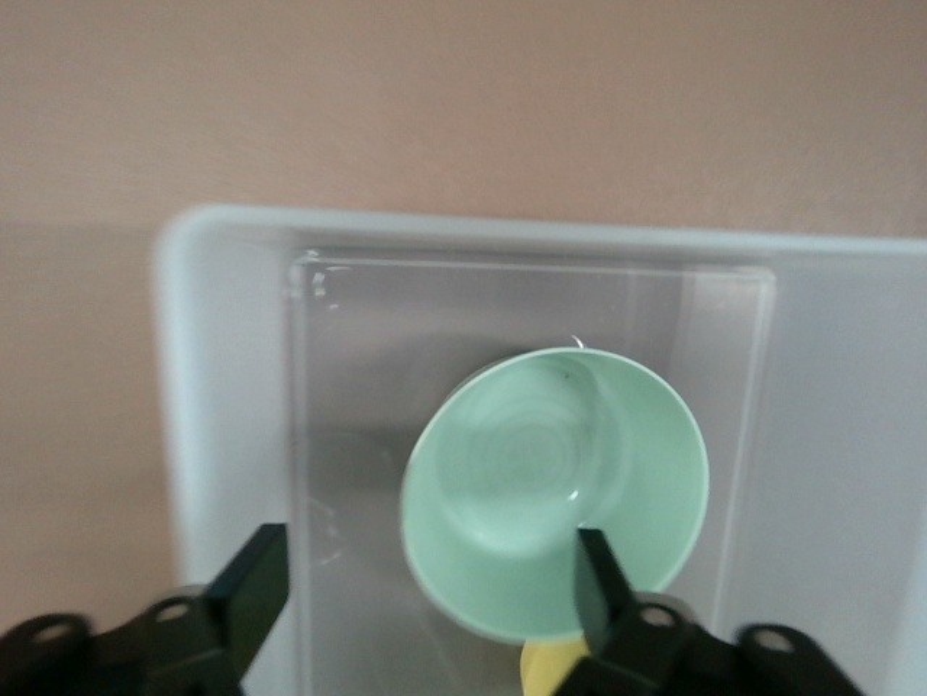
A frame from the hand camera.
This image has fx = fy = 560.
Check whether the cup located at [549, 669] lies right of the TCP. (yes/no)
Yes
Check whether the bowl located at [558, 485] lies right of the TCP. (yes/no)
Yes
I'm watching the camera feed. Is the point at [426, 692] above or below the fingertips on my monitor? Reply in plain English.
In the shot, the point at [426, 692] is below the fingertips.
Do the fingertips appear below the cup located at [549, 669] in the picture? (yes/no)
No.
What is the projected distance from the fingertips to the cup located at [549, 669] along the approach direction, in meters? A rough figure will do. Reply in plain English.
Moving straight along its axis, the tool tip reaches the level of the cup located at [549, 669] after 0.08 m.
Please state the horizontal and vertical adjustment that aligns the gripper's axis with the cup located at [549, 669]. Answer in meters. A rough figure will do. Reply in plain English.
To center the cup located at [549, 669] on the tool axis, the gripper moves 0.05 m to the right and 0.09 m down.
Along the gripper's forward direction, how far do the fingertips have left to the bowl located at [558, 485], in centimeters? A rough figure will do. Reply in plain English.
The axial distance from the jaws to the bowl located at [558, 485] is 11 cm.
